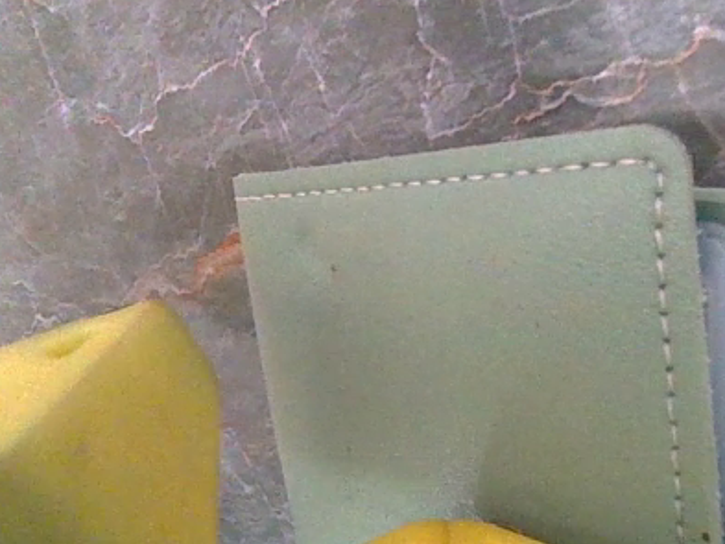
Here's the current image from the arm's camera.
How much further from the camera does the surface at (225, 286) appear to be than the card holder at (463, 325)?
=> 54 mm.
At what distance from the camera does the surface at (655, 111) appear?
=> 76 mm, roughly.
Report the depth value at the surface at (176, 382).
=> It's about 85 mm away.
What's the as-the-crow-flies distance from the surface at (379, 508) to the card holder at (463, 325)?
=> Best guess: 34 mm.
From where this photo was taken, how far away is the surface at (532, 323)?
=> 79 mm, roughly.
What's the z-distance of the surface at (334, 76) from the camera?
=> The camera is 107 mm from the surface at (334, 76).
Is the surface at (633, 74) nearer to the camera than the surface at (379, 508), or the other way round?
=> The nearer one is the surface at (633, 74).
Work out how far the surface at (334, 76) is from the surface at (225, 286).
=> 50 mm or so.
